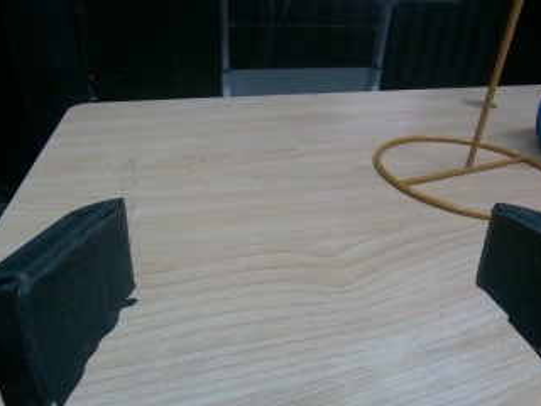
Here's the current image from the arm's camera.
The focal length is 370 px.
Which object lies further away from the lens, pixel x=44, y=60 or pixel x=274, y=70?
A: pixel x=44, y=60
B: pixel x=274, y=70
B
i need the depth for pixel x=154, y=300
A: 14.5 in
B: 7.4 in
B
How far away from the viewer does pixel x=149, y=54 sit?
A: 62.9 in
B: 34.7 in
A
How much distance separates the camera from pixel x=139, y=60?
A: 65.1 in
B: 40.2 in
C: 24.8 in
A
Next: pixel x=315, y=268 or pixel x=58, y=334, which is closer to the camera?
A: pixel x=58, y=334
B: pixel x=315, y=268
A
